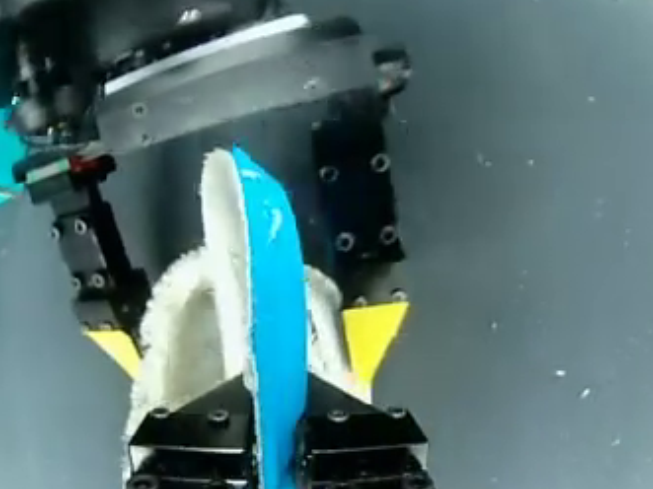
(1) Say the depth of the spot at pixel (371, 14).
A: 6.0 cm B: 16.6 cm C: 11.8 cm D: 8.4 cm
Solution: B
(2) Depth of the insole at (259, 316) from the viewer?
A: 8.9 cm B: 2.2 cm C: 4.4 cm
Solution: A
(3) closer to camera: the spot at pixel (117, 174) or the spot at pixel (275, 324)?
A: the spot at pixel (275, 324) B: the spot at pixel (117, 174)
Solution: A
(4) Camera-to-spot at pixel (306, 215) range?
A: 7.4 cm B: 4.9 cm C: 11.1 cm D: 16.6 cm
Solution: D
(5) What depth does the camera see the spot at pixel (592, 192) at?
A: 15.1 cm B: 7.8 cm C: 4.0 cm
Solution: A
(6) What's the as-the-crow-flies distance from the spot at pixel (97, 460) to the spot at pixel (371, 14)?
A: 25.9 cm B: 46.5 cm C: 14.5 cm
Solution: A
(7) Depth of the spot at pixel (97, 460) from the viewer?
A: 144.9 cm B: 35.3 cm C: 71.5 cm D: 17.4 cm
Solution: D
(8) Could you work out the distance between the spot at pixel (275, 324) and the insole at (259, 316)?
Solution: 0.4 cm
